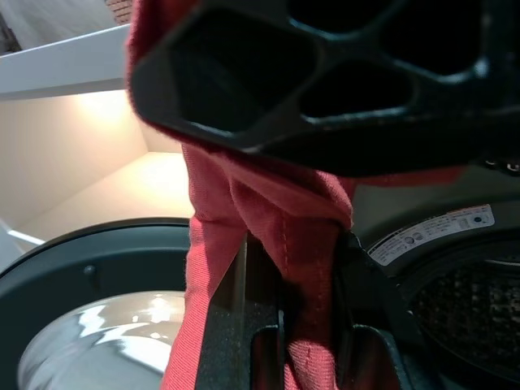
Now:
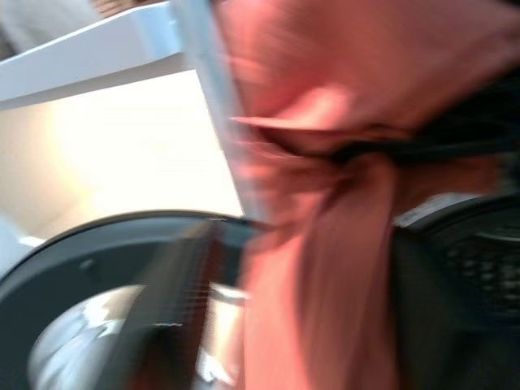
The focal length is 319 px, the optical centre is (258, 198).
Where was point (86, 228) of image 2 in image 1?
[89, 233]
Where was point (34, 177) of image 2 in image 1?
[24, 170]
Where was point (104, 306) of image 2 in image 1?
[101, 314]
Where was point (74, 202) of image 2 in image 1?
[63, 198]
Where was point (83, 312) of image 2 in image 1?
[80, 318]
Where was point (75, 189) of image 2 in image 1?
[66, 185]
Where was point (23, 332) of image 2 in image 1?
[14, 337]
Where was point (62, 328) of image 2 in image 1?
[57, 334]
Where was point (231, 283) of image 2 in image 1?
hidden
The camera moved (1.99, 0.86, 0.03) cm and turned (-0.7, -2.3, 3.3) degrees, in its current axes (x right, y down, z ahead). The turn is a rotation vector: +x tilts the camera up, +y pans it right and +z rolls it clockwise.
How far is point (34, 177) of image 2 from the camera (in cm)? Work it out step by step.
Match in image 1: (24, 170)
Lens distortion: small
Without the rotation = (24, 170) rotated by (0.7, 2.3, -3.3) degrees = (42, 180)
Disparity in x = 42 - 34 = 8 px, too small to triangulate
Depth by eye ~ 82.4 cm
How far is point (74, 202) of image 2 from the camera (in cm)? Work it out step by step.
Match in image 1: (63, 198)
Lens distortion: small
Without the rotation = (63, 198) rotated by (0.7, 2.3, -3.3) degrees = (80, 205)
Disparity in x = 80 - 74 = 6 px, too small to triangulate
Depth by eye ~ 92.0 cm
